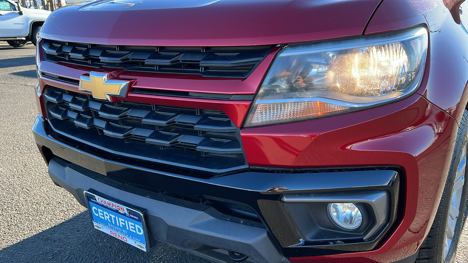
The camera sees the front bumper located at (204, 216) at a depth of 1.64 m.
